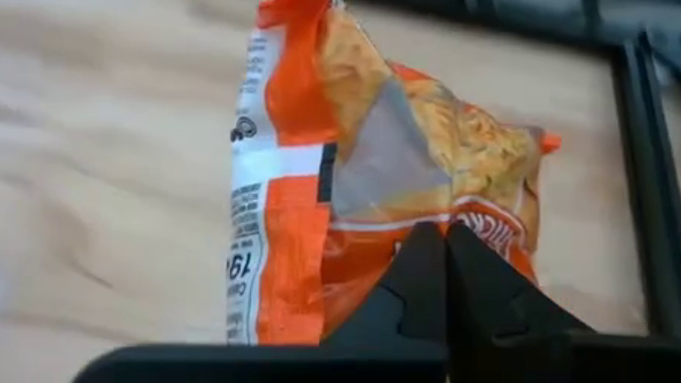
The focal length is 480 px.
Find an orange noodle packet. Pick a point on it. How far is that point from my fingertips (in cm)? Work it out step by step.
Where the fingertips would meet: at (435, 240), depth ≈ 10.9 cm
Orange noodle packet: at (380, 173), depth ≈ 12.0 cm
Forward = object depth - fingertip depth = 12.0 - 10.9 = 1.1 cm
Right of the fingertips ≈ -1.3 cm
Down from the fingertips ≈ -1.5 cm
Total distance = √(forward² + right² + down²) = √(1.1² + (-1.3)² + (-1.5)²) = 2.3 cm
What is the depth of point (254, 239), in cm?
11.9
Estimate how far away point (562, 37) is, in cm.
30.2
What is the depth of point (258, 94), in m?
0.133
